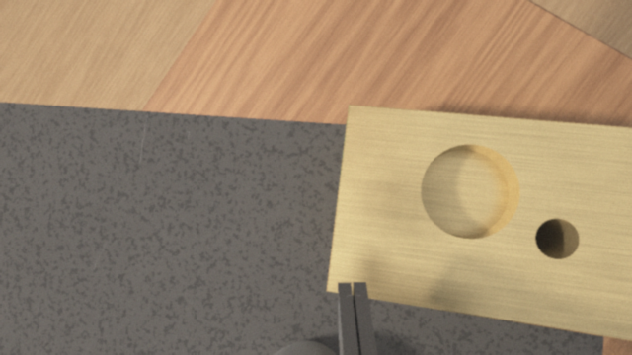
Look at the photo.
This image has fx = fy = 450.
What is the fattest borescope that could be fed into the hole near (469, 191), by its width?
0.04 m.

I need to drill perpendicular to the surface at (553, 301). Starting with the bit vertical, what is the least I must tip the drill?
0°.

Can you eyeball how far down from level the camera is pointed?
79°.

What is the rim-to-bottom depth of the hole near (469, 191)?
0.02 m.

